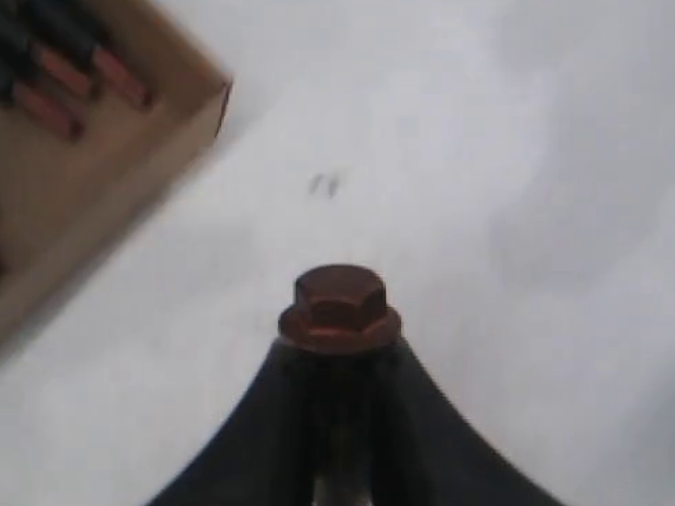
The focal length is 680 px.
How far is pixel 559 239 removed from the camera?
369mm

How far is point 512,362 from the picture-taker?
1.126 feet

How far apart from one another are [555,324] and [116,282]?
0.216 metres

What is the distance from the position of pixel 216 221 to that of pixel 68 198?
64mm

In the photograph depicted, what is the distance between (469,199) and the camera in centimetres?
35.8

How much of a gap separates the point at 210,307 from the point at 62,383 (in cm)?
6.5

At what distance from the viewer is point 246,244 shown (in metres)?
0.315

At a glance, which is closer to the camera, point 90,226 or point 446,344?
point 90,226

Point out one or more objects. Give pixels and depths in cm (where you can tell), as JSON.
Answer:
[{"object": "copper-coloured bolt", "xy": [339, 308], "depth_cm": 10.3}, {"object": "white bench cover", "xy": [552, 104], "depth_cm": 38.7}, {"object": "cardboard box", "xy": [97, 180]}]

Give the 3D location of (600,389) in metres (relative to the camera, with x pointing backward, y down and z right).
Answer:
(-0.354, 0.068, 0.133)

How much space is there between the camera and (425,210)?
34.8 cm

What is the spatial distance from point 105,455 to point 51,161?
0.126 meters

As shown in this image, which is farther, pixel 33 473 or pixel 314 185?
pixel 314 185

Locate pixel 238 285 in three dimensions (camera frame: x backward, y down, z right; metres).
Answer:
(-0.310, 0.015, -0.045)

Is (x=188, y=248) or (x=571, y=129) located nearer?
(x=188, y=248)

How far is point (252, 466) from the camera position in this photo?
79mm

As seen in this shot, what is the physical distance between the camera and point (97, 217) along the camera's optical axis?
0.257 m

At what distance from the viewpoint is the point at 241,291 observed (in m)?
0.310
